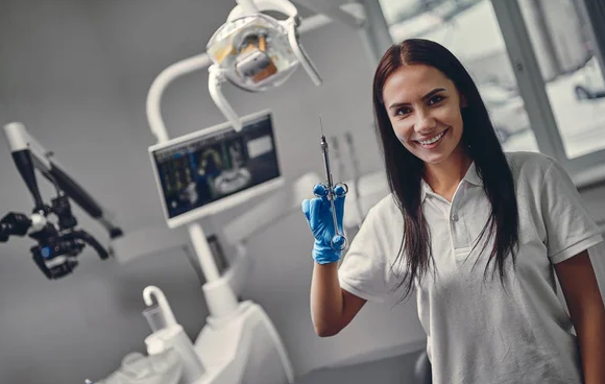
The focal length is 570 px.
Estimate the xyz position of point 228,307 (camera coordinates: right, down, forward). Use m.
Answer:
(-0.26, 0.40, 1.99)

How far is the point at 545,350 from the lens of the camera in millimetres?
1138

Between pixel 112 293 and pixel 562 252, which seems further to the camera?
pixel 112 293

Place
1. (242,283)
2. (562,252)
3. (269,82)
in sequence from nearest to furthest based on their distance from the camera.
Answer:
(562,252) → (269,82) → (242,283)

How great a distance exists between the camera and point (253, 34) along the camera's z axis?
1.56m

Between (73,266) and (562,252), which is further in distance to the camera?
(73,266)

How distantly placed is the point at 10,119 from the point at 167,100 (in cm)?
58

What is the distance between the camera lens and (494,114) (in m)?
2.39

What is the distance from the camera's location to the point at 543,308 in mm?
1147

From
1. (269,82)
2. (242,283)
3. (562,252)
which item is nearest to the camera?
(562,252)

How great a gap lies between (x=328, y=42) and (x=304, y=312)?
3.52 feet

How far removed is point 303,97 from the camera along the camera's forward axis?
223cm

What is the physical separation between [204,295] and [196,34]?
1.05 m

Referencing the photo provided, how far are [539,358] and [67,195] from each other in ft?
4.83

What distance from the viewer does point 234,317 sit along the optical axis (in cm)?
199

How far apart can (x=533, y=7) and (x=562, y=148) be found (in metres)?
0.57

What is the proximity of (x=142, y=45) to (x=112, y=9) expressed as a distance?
0.19 m

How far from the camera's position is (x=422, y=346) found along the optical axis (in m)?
2.14

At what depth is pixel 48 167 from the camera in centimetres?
179

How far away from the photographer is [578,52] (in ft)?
7.41

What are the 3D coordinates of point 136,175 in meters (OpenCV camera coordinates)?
(-0.68, -0.07, 2.33)

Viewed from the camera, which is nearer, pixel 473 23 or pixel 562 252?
pixel 562 252

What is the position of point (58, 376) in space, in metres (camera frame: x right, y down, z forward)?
(-0.87, 0.65, 2.01)
